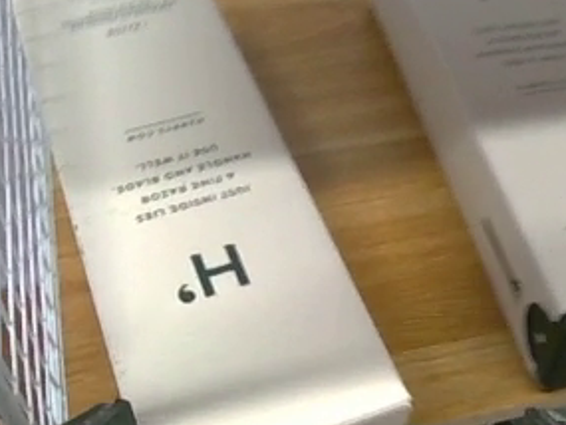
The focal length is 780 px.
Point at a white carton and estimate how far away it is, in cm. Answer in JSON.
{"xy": [261, 382], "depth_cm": 16.1}
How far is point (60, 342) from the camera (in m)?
0.20
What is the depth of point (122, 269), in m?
0.17
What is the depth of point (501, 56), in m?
0.23
